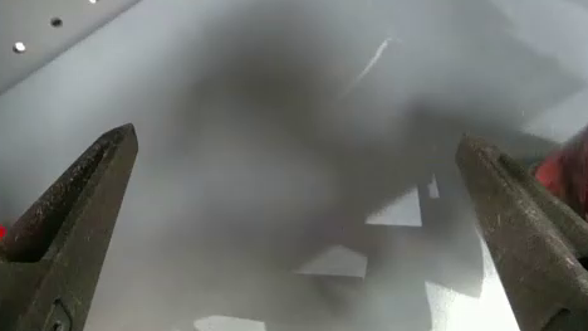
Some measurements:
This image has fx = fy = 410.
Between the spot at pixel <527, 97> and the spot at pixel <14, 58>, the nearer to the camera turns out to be the spot at pixel <527, 97>.
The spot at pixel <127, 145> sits 116 millimetres from the camera.
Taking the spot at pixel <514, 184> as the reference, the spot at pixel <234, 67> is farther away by 87 millimetres.
